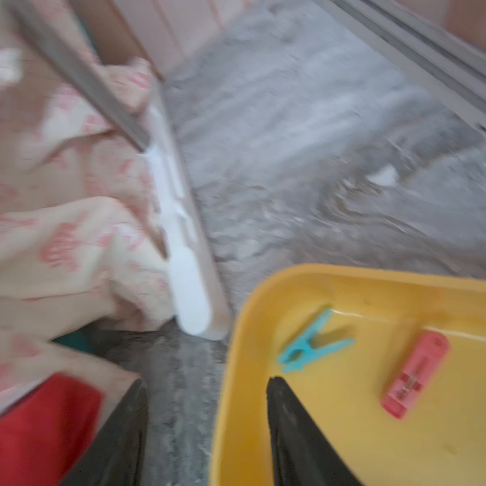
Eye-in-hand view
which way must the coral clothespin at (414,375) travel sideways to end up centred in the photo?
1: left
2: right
1: left

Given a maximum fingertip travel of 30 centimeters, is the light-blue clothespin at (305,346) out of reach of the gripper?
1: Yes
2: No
2: No

